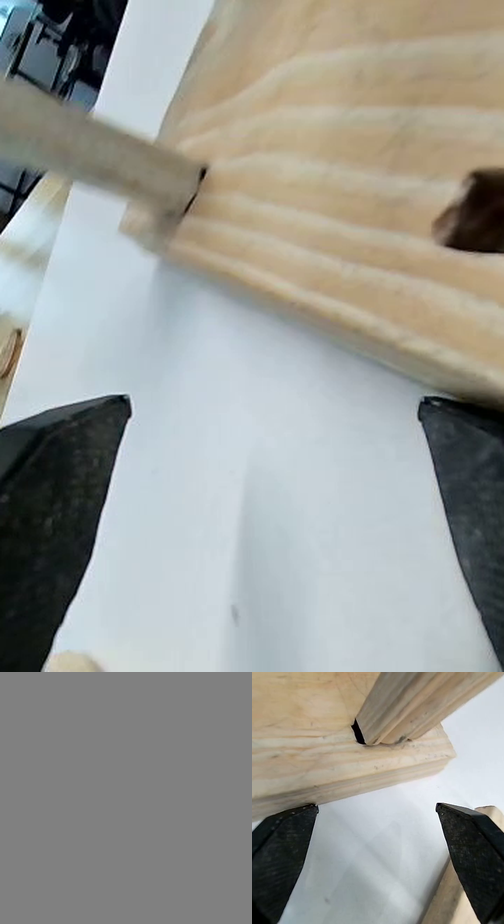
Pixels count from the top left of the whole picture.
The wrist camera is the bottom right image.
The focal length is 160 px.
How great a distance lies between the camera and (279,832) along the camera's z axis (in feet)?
0.20

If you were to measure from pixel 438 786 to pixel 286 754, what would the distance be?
0.12 m

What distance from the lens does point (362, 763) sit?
0.10 metres

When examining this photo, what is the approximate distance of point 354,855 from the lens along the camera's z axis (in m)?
0.10

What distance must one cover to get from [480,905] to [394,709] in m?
0.09

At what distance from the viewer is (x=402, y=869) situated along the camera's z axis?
0.351 ft

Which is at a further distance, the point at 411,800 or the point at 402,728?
the point at 411,800

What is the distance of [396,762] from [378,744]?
0.056 ft

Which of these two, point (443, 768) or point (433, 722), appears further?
point (443, 768)

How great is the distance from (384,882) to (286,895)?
5.6cm

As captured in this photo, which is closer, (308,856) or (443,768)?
(308,856)

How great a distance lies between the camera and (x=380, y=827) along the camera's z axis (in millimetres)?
112

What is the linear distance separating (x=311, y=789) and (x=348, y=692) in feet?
0.25

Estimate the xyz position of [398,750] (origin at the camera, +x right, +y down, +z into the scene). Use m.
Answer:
(0.014, -0.033, 0.114)

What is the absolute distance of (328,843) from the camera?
96mm

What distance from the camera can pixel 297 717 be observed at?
0.09 m

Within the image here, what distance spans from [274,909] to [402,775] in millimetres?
105

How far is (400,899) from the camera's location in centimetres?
9.9

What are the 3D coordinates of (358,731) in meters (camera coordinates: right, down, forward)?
(-0.012, -0.043, 0.105)

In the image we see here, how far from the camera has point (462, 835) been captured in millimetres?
73

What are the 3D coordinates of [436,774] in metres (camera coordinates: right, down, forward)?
(0.056, -0.022, 0.153)
